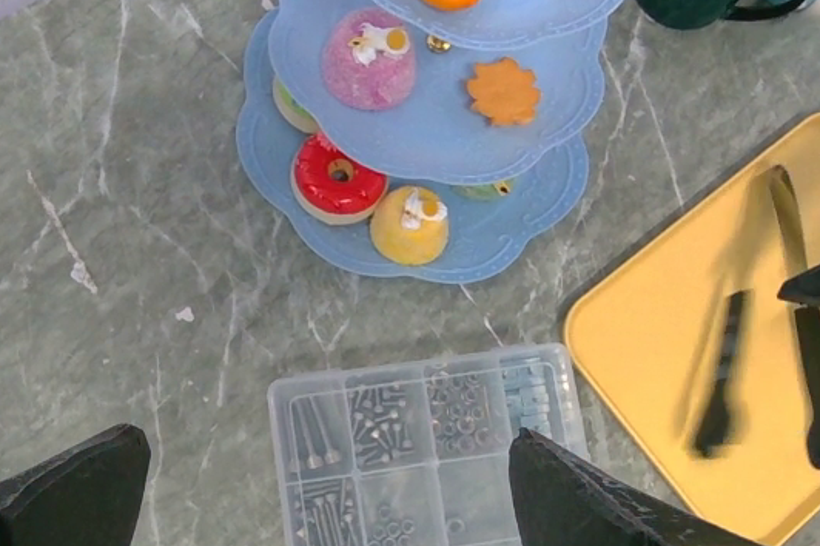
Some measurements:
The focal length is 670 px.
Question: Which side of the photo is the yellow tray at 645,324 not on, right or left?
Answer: left

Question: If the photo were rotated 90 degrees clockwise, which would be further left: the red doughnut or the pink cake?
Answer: the red doughnut

